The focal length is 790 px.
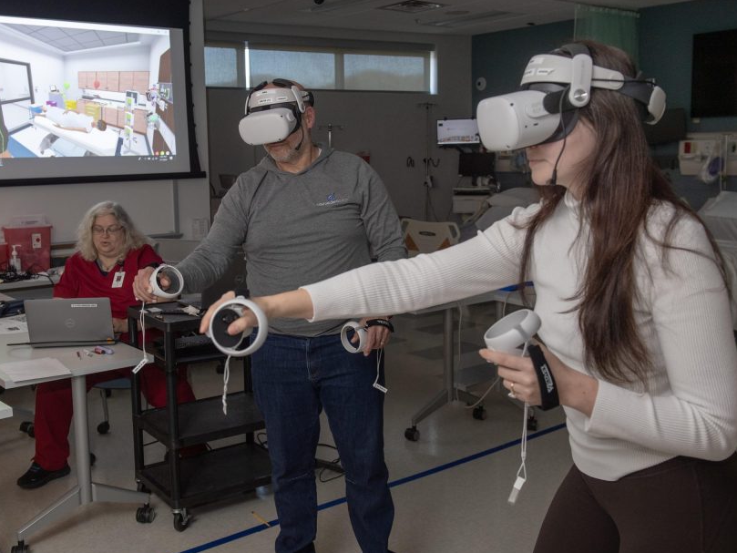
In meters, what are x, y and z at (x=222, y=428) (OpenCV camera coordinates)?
(-0.59, 0.62, 3.20)

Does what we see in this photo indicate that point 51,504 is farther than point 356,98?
No

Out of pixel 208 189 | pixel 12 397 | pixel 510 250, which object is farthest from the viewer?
pixel 208 189

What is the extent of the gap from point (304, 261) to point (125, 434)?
7.47ft

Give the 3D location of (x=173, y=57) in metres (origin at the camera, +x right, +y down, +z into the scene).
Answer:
(-1.37, -1.54, 5.56)

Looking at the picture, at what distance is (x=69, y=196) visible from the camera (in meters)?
5.27

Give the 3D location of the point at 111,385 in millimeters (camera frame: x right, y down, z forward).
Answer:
(-1203, 512, 3692)

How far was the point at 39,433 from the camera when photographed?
354 centimetres

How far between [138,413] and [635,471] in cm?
250

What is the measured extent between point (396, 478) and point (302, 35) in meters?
7.06

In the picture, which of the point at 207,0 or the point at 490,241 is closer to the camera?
the point at 490,241

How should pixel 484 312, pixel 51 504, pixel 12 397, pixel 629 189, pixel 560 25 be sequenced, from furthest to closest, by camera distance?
pixel 560 25 > pixel 484 312 > pixel 12 397 > pixel 51 504 > pixel 629 189

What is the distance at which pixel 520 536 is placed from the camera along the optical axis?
3.06m

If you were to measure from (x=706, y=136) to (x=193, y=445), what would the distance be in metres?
6.37

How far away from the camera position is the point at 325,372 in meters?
2.43

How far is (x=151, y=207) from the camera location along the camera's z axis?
5658 mm

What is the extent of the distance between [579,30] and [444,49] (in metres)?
2.46

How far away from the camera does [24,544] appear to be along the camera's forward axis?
290cm

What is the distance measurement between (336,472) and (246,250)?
149 cm

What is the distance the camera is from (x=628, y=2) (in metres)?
8.19

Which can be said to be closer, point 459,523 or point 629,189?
point 629,189

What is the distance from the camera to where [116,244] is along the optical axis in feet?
12.8

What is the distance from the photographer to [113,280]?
3888 mm
